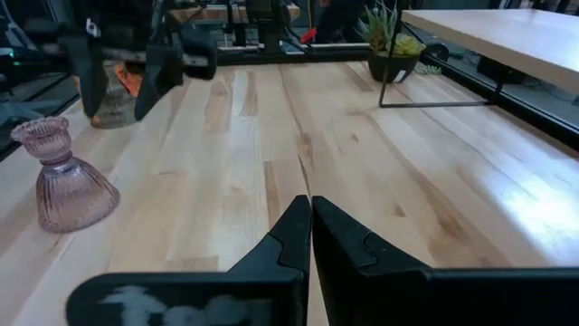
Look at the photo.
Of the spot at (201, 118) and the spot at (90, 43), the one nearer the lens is the spot at (90, 43).
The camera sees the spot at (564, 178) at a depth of 32.9 cm.
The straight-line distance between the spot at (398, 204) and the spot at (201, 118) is 31.6 cm.
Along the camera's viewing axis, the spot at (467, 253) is 24.6 cm out.
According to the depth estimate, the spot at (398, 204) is 29.6 cm from the camera.
